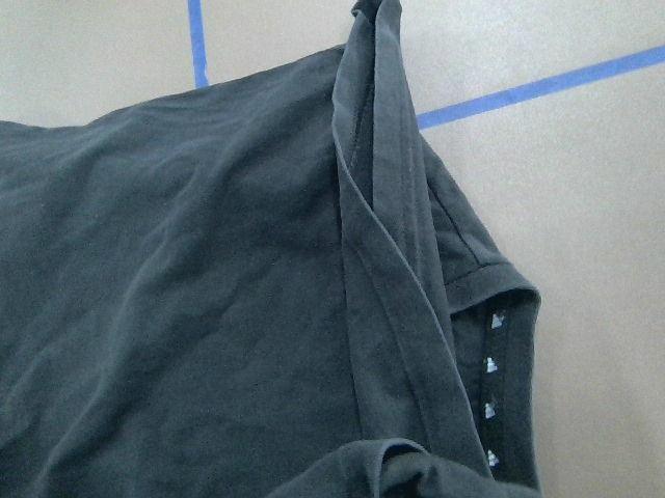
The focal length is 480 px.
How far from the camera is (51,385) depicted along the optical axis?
0.269 meters

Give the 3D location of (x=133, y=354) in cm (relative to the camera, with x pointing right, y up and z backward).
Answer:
(-10.5, -5.6, -25.3)

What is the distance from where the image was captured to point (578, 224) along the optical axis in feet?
0.786

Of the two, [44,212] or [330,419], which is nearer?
[330,419]

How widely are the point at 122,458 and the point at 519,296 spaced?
8.41 inches

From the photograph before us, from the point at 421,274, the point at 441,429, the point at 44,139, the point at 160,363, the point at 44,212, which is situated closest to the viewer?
the point at 441,429

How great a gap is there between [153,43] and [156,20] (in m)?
0.021

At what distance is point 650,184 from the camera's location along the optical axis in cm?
23.7

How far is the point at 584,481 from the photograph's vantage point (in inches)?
8.09

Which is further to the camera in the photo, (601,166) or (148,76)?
(148,76)

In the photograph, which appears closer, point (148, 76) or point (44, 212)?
point (44, 212)

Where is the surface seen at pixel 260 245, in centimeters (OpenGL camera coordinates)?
(-4.0, 0.1, -25.9)

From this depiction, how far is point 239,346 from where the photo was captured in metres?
0.248

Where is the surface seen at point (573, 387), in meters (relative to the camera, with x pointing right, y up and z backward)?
(0.108, -0.064, -0.218)

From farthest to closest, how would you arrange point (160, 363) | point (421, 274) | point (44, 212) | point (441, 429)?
point (44, 212) → point (160, 363) → point (421, 274) → point (441, 429)

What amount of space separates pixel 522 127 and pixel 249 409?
20.6 centimetres

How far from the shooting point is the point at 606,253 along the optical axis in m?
0.232

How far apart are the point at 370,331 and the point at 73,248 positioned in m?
0.192

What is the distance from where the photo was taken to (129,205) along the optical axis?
291 mm

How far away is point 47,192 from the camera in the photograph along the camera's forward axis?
30.9 cm

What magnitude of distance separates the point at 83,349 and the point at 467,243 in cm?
21.9

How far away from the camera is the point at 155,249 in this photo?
278 millimetres

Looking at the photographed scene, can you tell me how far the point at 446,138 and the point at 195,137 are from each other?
15.0cm
